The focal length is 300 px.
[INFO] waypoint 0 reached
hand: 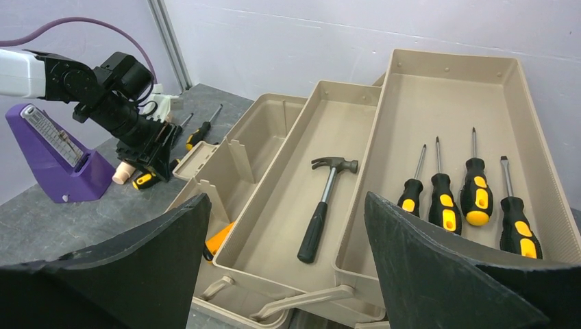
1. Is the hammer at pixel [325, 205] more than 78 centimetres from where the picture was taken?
no
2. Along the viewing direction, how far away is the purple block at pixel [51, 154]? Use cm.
53.1 centimetres
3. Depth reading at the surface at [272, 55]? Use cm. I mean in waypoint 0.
68.8 centimetres
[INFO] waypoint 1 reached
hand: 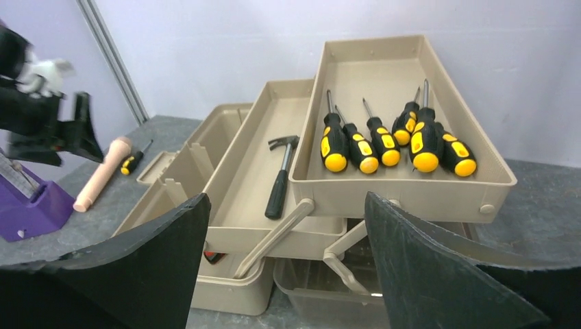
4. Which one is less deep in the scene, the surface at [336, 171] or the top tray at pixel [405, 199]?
the top tray at pixel [405, 199]
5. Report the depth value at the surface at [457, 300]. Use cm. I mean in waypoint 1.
6.7 centimetres
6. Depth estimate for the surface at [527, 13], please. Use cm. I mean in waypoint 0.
38.8 centimetres
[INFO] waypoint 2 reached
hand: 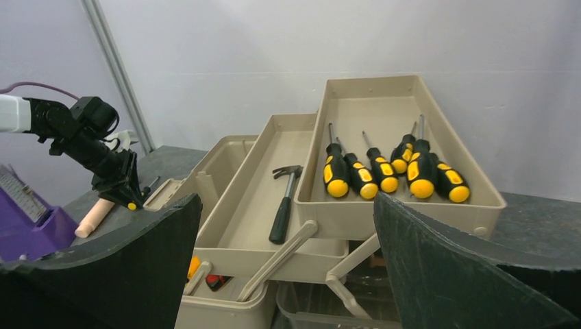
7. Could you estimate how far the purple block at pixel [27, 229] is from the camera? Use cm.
54.2 centimetres
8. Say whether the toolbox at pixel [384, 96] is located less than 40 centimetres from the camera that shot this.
no
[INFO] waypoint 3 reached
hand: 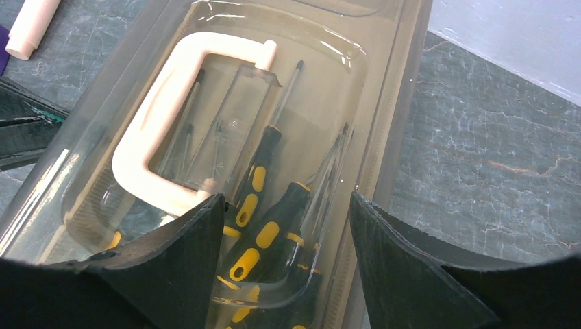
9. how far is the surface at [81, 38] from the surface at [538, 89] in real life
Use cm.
69.7 centimetres
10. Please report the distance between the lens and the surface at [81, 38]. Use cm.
43.7 centimetres
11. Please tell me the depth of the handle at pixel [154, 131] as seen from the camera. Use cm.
16.4 centimetres
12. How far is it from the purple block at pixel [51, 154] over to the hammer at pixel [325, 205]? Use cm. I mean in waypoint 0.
50.8 centimetres
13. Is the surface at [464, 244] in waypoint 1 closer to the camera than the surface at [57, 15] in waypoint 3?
yes
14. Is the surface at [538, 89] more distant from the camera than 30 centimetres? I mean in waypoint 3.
yes
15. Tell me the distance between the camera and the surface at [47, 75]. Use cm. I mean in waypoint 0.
38.4 centimetres
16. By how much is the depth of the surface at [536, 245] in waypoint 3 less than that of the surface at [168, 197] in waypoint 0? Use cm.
22.1 centimetres
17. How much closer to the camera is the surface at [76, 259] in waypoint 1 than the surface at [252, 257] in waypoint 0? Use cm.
27.1 centimetres
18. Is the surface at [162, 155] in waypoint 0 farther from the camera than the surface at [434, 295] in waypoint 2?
yes
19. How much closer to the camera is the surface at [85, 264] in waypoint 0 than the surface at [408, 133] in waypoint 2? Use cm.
36.0 centimetres
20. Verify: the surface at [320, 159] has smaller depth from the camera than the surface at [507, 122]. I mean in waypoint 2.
yes
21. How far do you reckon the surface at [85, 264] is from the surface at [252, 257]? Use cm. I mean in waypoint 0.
28.9 centimetres
